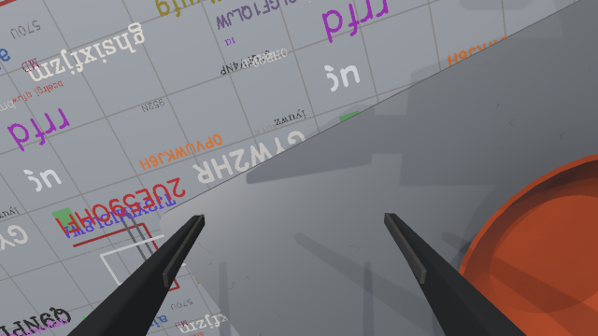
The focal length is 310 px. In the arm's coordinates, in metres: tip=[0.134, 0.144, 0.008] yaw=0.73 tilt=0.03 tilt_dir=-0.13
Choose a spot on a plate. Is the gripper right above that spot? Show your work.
Plate: at (543, 254)
Where the gripper would land: (293, 186)
Error right in the image ≈ 0.150 m
Error up in the image ≈ -0.045 m
Image right, in the arm's axes = (cos(yaw), sin(yaw)) = (cos(0.73), sin(0.73)) = (0.745, 0.667)
Image up, in the arm's axes = (-sin(yaw), cos(yaw)) = (-0.667, 0.745)
Move = error right · image right + error up · image up = 0.150 · (0.745, 0.667) + (-0.045) · (-0.667, 0.745) = (0.142, 0.067) m
Goal = tip + move = (0.134, 0.144) + (0.142, 0.067) = (0.276, 0.211) m
Distance to move = √(0.142² + 0.067²) = 0.157 m
Lined up (within 0.02 m)? 0.157 ≥ 0.02, so no
